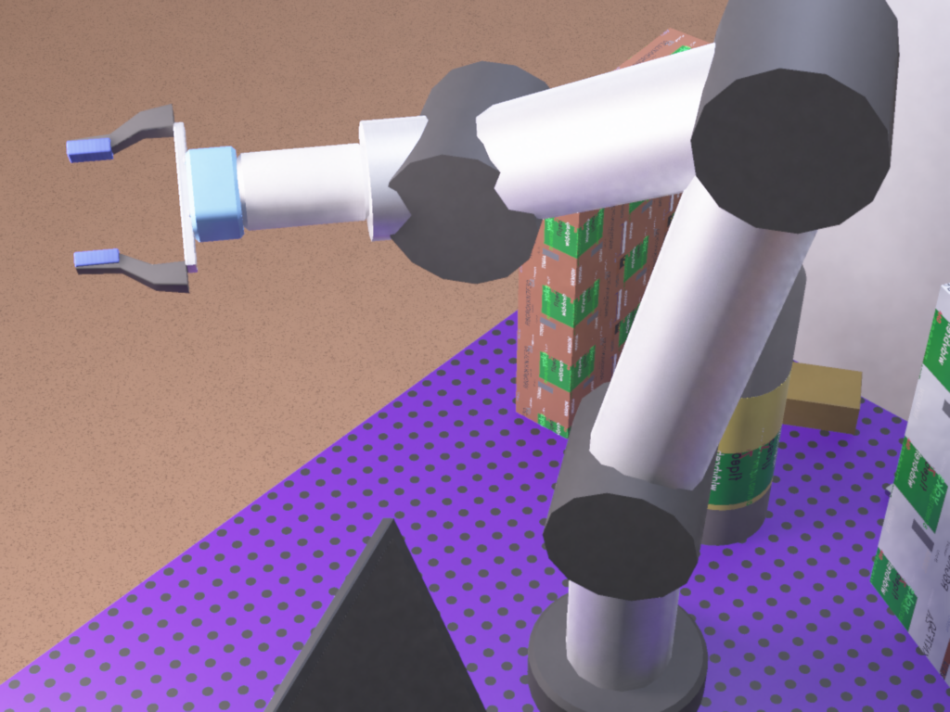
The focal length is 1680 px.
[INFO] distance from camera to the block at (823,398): 1.36 m
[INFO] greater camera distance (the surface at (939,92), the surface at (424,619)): the surface at (939,92)
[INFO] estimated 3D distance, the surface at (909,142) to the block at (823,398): 0.44 m
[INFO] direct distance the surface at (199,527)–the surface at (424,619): 1.29 m
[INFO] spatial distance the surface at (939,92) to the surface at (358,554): 0.76 m
